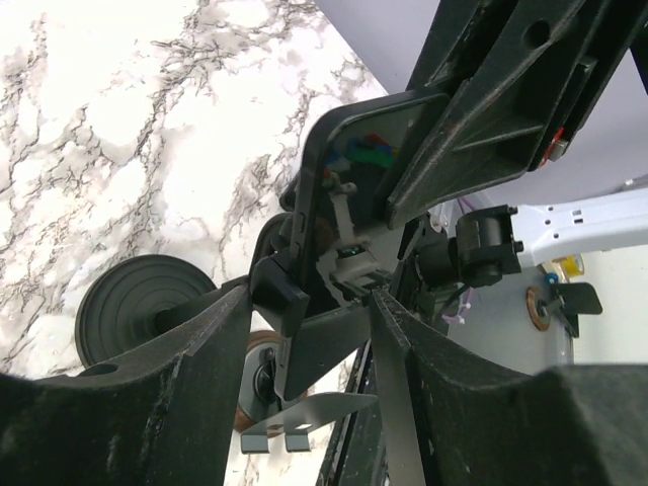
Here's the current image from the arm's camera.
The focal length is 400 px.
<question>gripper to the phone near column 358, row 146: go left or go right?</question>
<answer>Hmm, right.</answer>
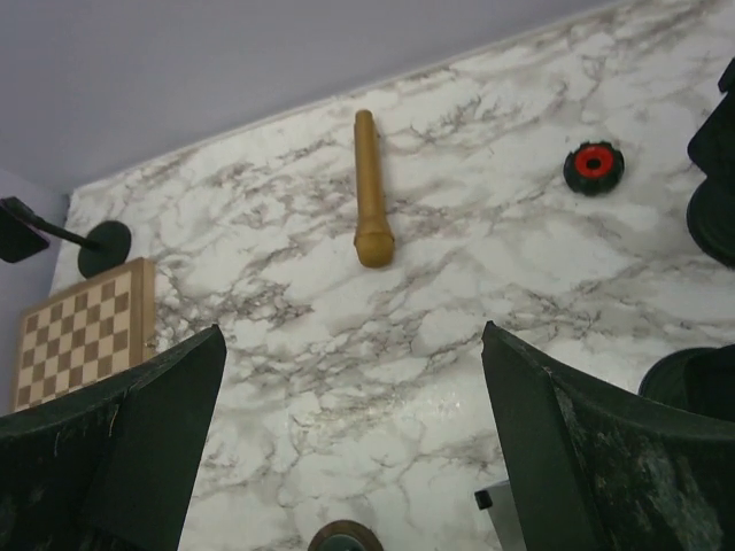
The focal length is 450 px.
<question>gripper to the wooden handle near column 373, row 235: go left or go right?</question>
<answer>Hmm, right.</answer>
